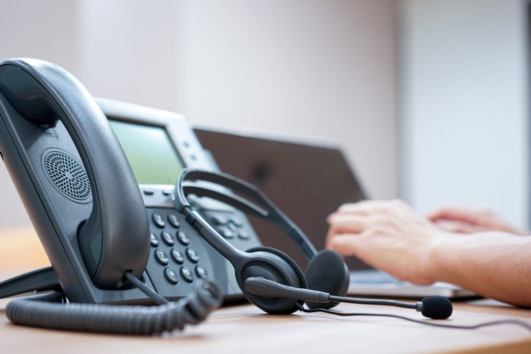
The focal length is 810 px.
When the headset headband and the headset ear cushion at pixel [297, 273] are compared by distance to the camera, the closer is the headset ear cushion.
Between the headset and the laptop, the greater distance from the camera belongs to the laptop.
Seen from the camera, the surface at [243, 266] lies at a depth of 0.59m.
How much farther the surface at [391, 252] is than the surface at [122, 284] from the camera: 0.22m.
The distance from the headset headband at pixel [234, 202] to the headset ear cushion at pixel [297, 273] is 0.16m.
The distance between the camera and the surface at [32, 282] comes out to 0.61m.
